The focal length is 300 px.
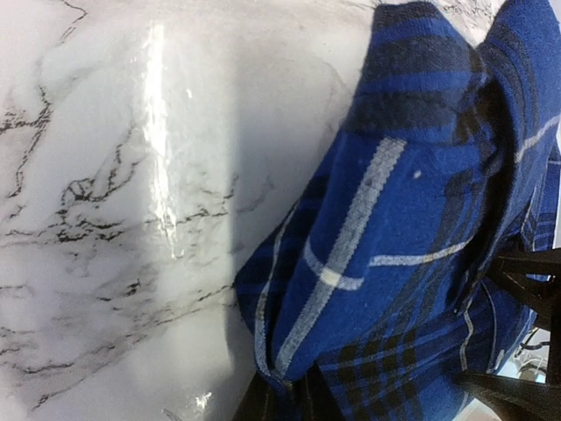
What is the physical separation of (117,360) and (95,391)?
0.015m

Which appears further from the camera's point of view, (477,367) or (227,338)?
(477,367)

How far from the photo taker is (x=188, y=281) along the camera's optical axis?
0.258 ft

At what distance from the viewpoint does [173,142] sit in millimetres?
72

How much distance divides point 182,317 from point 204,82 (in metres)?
0.067

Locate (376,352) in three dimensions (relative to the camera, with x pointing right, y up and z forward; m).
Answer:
(0.034, -0.051, 0.100)

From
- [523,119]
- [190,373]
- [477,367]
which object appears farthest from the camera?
[477,367]

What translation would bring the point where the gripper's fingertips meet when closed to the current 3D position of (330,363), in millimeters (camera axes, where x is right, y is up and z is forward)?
(15, 2, 1)

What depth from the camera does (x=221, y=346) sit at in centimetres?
8.6

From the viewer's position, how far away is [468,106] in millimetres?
57

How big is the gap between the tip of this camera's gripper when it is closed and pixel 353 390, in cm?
2.7

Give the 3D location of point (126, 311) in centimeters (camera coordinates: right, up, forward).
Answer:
(-4.4, -2.6, 7.0)

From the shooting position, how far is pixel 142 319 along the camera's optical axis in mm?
73

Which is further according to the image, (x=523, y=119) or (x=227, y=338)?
(x=227, y=338)

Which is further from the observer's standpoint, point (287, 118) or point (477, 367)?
point (477, 367)

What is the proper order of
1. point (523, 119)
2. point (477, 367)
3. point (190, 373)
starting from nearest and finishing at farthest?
point (523, 119) < point (190, 373) < point (477, 367)

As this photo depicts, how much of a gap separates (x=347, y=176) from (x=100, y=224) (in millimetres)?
60

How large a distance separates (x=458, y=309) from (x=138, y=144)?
140 millimetres

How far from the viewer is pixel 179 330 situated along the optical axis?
7.9 centimetres

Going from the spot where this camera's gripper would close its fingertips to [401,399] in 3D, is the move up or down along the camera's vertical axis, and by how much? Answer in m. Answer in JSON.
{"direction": "down", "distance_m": 0.022}

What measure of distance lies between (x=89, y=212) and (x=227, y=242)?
0.128ft

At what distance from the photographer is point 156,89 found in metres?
0.067

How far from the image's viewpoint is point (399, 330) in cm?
10.2

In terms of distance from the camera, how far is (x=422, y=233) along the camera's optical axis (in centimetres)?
6.4

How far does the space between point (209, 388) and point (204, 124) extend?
0.083 m

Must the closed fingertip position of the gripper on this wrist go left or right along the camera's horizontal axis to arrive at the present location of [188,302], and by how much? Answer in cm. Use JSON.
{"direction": "left", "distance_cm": 2.9}

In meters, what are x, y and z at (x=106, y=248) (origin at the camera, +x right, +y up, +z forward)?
(-0.046, -0.008, 0.066)
